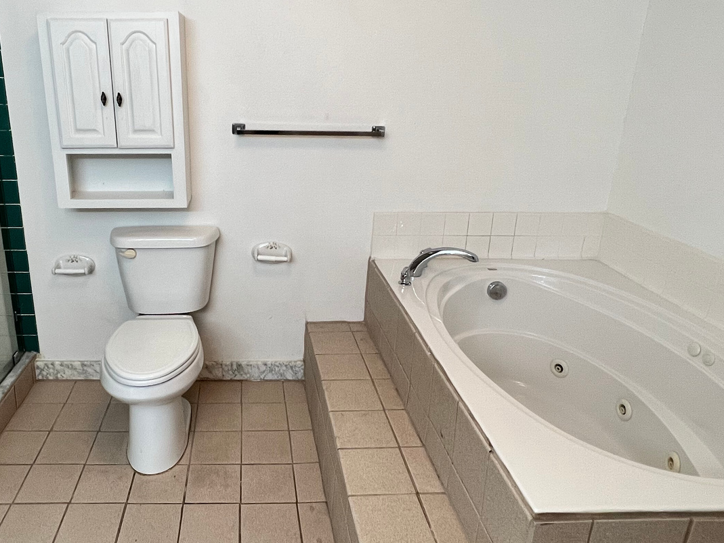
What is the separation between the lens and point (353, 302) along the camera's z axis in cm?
235

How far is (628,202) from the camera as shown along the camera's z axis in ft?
7.59

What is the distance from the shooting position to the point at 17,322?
208 cm

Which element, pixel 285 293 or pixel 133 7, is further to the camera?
pixel 285 293

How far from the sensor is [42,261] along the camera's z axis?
2003 millimetres

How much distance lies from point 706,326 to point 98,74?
2123 millimetres

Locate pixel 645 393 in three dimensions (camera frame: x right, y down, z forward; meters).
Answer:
(0.86, 0.38, 1.97)

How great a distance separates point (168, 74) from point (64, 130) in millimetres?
424

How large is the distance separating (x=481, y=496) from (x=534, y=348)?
1035mm

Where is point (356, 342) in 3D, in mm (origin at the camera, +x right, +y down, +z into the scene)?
(-52, 278, 2218)

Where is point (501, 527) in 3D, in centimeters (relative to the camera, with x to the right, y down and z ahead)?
(26, 51, 121)

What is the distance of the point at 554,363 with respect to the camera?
7.27 feet

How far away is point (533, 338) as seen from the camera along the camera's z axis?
2264 mm

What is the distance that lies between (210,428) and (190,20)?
153 centimetres

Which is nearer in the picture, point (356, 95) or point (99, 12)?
point (99, 12)

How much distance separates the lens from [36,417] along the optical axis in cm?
196

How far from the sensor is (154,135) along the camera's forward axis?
1779 mm

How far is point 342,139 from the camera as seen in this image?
2.07m

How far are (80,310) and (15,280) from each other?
0.30 m

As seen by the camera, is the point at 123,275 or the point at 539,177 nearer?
the point at 123,275

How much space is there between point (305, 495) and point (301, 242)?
941mm
